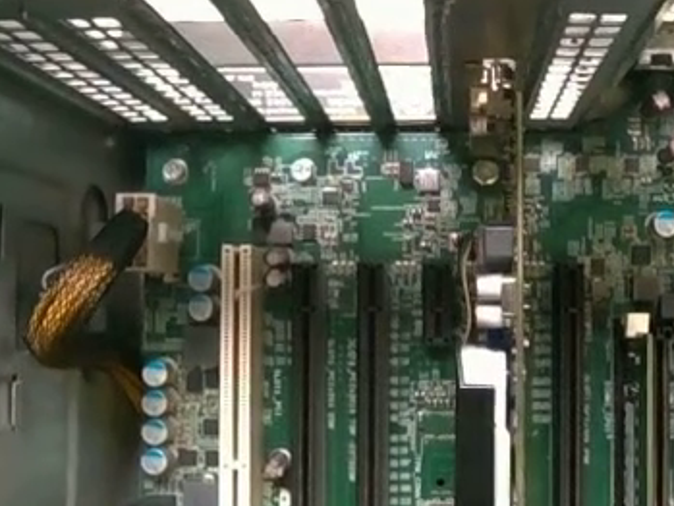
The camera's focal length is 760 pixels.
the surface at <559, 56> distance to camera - 17.3cm
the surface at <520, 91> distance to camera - 19.2cm
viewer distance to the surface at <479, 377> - 17.0cm
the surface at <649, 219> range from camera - 23.1cm
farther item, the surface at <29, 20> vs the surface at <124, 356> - the surface at <124, 356>
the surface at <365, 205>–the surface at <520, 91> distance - 7.1cm
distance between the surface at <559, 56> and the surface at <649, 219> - 8.3cm
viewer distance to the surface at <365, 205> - 24.7cm
